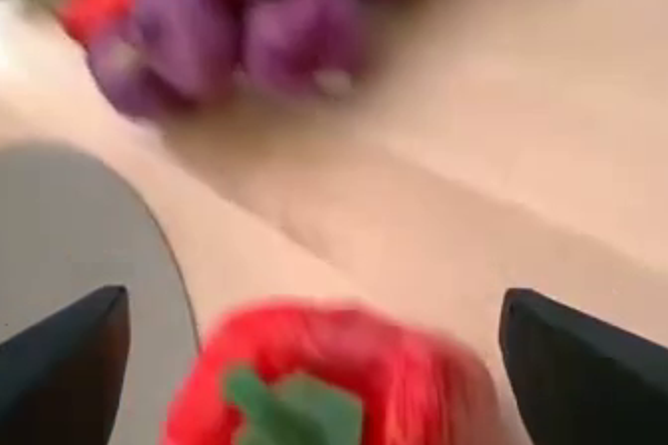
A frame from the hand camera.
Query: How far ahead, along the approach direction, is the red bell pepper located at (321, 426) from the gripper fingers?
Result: 15 millimetres.
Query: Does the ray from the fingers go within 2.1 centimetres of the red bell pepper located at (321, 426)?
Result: No.
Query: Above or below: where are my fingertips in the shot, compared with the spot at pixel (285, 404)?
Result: Above.
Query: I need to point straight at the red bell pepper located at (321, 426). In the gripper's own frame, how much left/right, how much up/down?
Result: Right by 2 millimetres, down by 36 millimetres.
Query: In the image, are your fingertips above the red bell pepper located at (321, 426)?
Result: Yes.
